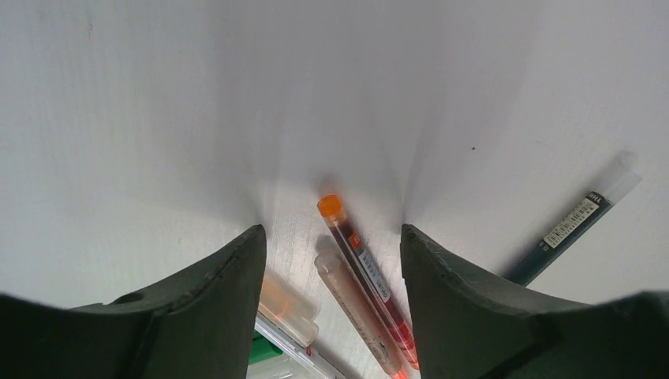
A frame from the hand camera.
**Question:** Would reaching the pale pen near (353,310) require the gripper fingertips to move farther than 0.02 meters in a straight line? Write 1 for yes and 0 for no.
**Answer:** 1

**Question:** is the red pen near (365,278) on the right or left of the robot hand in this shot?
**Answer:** right

